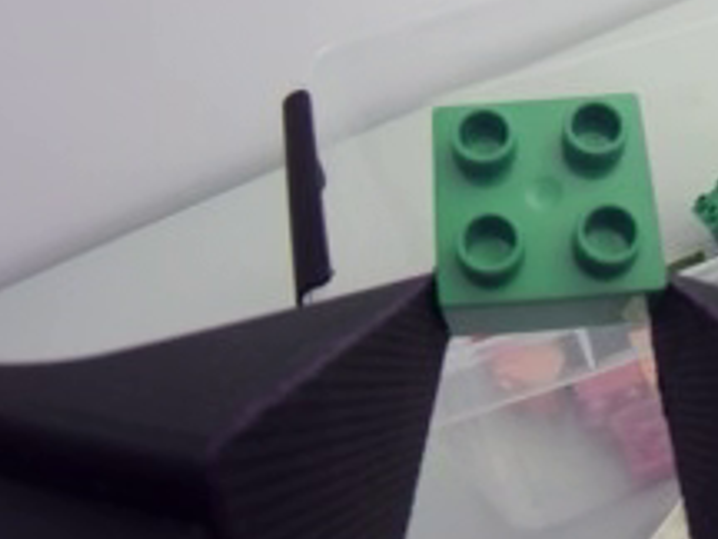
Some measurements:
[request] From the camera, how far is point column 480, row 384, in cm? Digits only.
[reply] 19.3
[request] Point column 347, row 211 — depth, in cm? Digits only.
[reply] 28.5
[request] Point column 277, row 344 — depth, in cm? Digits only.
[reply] 7.4
